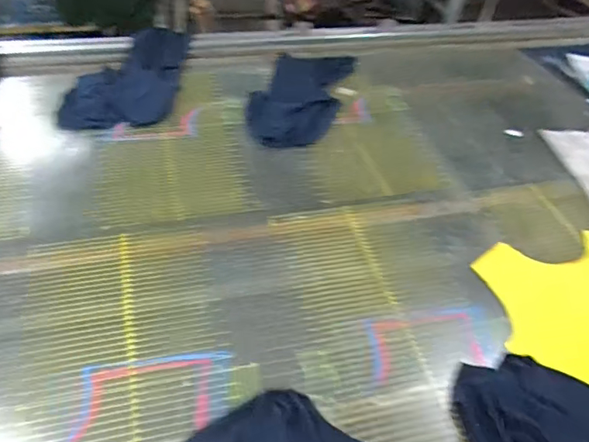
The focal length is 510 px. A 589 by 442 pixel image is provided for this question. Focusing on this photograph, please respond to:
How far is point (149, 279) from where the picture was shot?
30.75 inches

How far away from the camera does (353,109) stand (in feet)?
3.886

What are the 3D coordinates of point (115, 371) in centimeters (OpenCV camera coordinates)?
(-23.9, 20.0, 66.8)

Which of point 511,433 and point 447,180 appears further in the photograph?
point 447,180

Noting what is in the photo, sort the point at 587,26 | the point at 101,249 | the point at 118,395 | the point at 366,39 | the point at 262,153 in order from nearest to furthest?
the point at 118,395 → the point at 101,249 → the point at 262,153 → the point at 366,39 → the point at 587,26

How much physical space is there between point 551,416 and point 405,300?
0.239 m

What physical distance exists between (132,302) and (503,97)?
109.2cm

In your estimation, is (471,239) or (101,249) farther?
(471,239)

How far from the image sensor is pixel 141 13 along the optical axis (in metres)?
2.238

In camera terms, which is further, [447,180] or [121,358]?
[447,180]

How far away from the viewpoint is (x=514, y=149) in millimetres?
1169

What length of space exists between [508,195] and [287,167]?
1.406ft

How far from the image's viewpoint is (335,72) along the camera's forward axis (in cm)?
129.5

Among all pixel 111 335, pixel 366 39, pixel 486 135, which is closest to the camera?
pixel 111 335

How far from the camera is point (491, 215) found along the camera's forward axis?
97.5 centimetres

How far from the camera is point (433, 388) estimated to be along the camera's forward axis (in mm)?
699

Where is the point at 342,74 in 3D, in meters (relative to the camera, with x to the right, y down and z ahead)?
(0.119, -0.366, 1.284)

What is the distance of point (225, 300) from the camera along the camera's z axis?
2.506ft

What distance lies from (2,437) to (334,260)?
0.520 m

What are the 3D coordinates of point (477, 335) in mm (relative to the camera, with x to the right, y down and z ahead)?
(267, 168, 762)

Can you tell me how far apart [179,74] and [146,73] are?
77 millimetres

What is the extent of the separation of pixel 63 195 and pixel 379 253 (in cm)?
61.3

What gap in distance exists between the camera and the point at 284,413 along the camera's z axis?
639 millimetres
